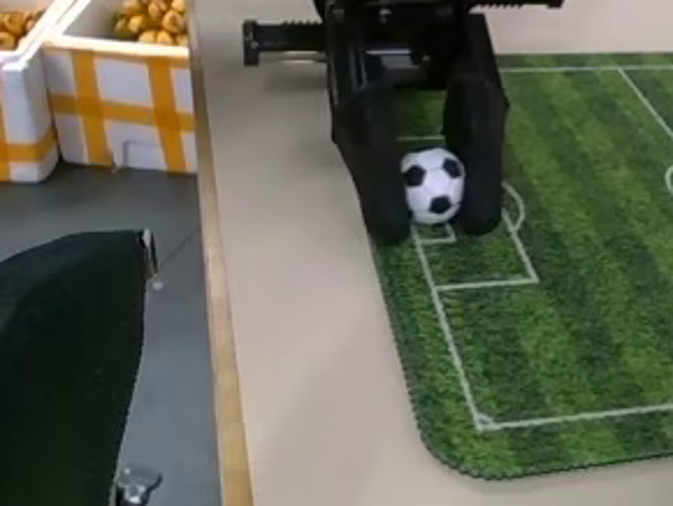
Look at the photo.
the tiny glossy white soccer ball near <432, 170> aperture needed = 1.6 cm
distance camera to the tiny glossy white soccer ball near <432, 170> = 26.0 cm
